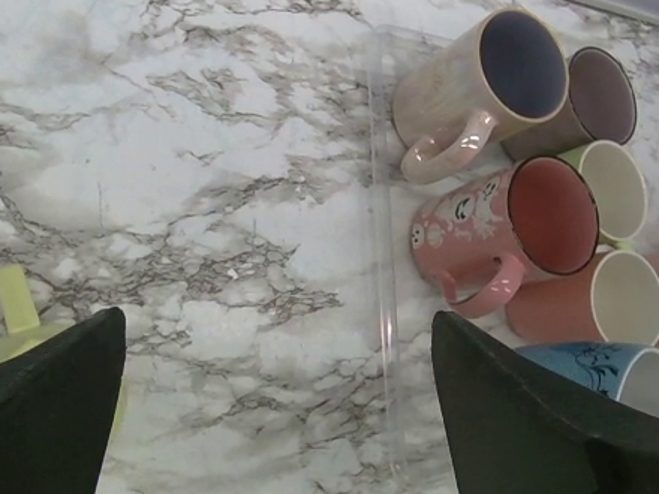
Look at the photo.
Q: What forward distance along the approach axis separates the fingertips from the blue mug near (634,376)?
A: 7.4 cm
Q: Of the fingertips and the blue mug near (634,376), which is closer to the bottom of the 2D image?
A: The blue mug near (634,376)
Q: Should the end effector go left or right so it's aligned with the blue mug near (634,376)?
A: Right
